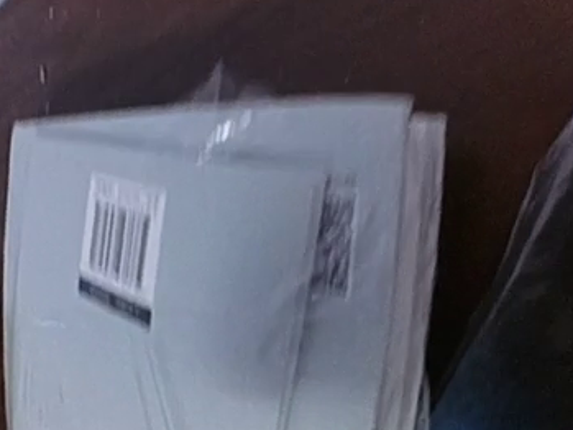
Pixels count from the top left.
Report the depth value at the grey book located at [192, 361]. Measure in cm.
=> 12.2 cm
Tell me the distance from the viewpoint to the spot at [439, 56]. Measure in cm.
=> 13.2 cm
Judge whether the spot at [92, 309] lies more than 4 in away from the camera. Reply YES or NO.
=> YES
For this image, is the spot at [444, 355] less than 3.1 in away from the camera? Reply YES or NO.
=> NO
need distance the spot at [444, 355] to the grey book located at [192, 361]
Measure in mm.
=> 60 mm
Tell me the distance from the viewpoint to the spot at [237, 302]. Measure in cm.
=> 11.4 cm
